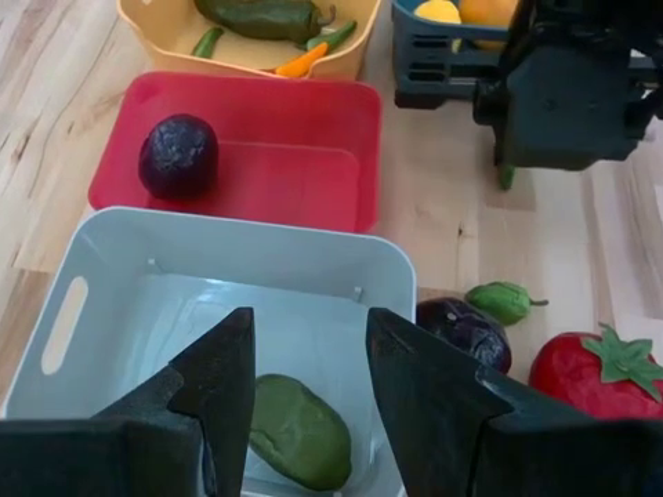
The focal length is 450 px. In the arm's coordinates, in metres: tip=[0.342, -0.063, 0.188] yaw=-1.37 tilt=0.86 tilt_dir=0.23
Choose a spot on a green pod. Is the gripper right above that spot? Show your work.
Green pod: at (299, 431)
Spot straight below the gripper: (299, 422)
Offset right in the image: about 0.000 m
Offset up in the image: about -0.005 m
Image right, in the arm's axes = (cos(yaw), sin(yaw)) = (cos(-1.37), sin(-1.37)) = (0.199, -0.980)
Image up, in the arm's axes = (-sin(yaw), cos(yaw)) = (0.980, 0.199)
Move = offset right * image right + offset up * image up = 0.000 * (0.199, -0.980) + (-0.005) * (0.980, 0.199) = (-0.005, -0.001) m
Target = tip + move = (0.342, -0.063) + (-0.005, -0.001) = (0.337, -0.064) m
Distance to move = sqrt((-0.005)^2 + (-0.001)^2) = 0.005 m
Lined up (within 0.02 m)? 0.005 < 0.02, so yes
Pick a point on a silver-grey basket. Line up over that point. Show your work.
Silver-grey basket: at (100, 298)
Spot straight below the gripper: (299, 422)
Offset right in the image: about -0.124 m
Offset up in the image: about 0.076 m
Image right, in the arm's axes = (cos(yaw), sin(yaw)) = (cos(-1.37), sin(-1.37)) = (0.199, -0.980)
Image up, in the arm's axes = (-sin(yaw), cos(yaw)) = (0.980, 0.199)
Move = offset right * image right + offset up * image up = -0.124 * (0.199, -0.980) + 0.076 * (0.980, 0.199) = (0.050, 0.137) m
Target = tip + move = (0.342, -0.063) + (0.050, 0.137) = (0.392, 0.074) m
Distance to move = sqrt(0.050^2 + 0.137^2) = 0.146 m
Lined up before moving (within 0.02 m)? 0.146 >= 0.02, so no
